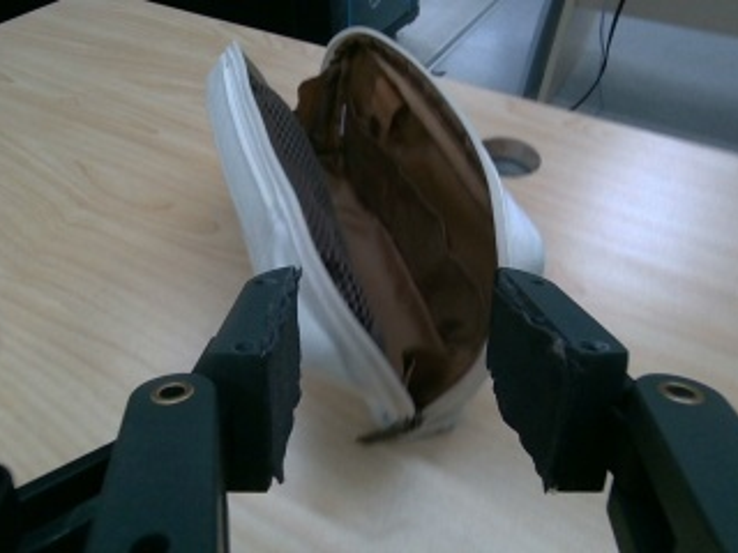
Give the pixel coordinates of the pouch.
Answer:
[386,217]

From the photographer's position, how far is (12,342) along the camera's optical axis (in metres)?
0.258

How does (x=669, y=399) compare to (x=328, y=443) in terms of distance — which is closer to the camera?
(x=669, y=399)

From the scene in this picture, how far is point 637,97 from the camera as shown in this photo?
1682 mm

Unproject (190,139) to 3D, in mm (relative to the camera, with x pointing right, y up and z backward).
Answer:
(-138, 106, -381)

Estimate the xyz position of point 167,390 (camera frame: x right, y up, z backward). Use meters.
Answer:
(-0.028, -0.016, -0.069)

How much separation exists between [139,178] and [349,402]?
9.05 inches

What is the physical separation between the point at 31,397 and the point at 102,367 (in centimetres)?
3.4

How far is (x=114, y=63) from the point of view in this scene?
464 mm

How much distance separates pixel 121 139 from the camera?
38.2 centimetres

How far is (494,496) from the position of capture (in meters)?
0.210

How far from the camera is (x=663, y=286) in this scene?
28.7cm

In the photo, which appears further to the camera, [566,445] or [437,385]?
[437,385]

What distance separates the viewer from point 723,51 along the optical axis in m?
1.882

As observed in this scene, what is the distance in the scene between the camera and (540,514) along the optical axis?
8.09 inches

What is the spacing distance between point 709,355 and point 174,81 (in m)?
0.449

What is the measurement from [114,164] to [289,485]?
0.273 metres

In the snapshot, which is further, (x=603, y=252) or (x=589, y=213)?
(x=589, y=213)
